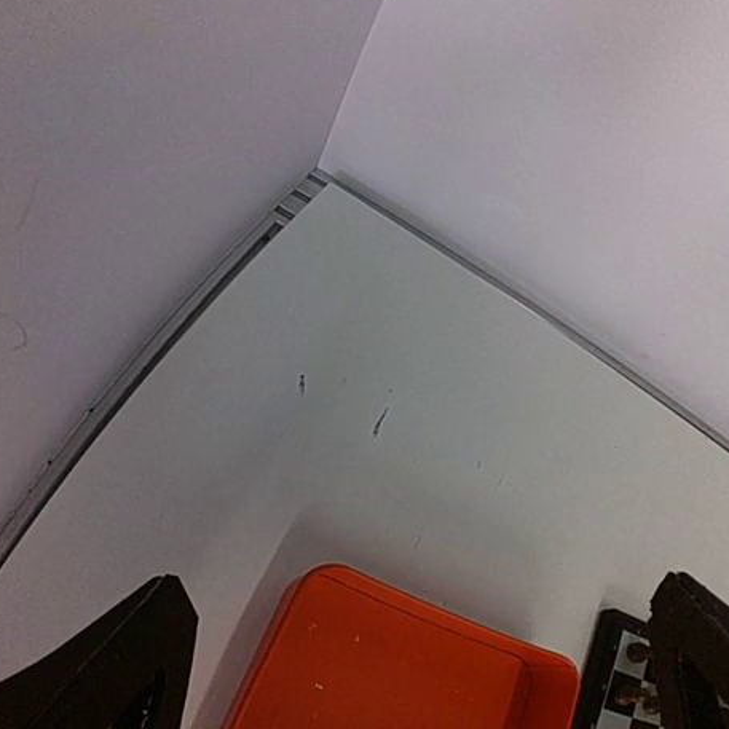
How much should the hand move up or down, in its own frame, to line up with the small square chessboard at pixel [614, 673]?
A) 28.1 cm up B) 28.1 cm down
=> B
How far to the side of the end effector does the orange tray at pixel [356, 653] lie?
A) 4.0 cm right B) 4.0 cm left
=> B
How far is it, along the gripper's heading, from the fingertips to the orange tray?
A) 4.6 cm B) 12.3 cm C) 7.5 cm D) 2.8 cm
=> B
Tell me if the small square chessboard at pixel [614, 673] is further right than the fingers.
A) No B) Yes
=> B
